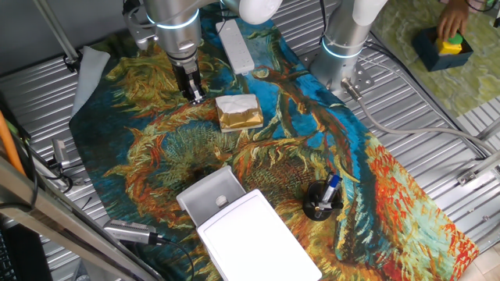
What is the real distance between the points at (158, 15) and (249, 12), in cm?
16.7
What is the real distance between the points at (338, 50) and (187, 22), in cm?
53.5
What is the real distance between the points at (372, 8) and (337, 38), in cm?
13.7
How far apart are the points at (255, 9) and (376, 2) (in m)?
0.432
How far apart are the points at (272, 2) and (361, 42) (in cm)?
49.4
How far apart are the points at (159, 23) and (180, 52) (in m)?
0.083
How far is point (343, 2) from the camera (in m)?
0.939
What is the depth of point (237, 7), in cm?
62.8
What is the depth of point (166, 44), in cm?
72.1
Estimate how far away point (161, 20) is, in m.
0.664
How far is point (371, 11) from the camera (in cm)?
92.3
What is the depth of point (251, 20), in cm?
64.1
